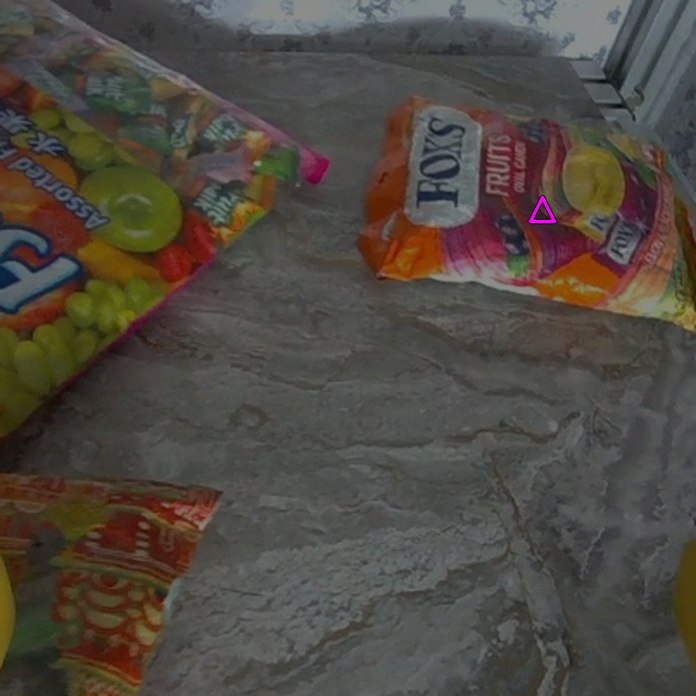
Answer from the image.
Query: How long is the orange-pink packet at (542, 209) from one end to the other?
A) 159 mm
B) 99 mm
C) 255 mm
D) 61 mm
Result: A
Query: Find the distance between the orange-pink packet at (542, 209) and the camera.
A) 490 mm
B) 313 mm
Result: B
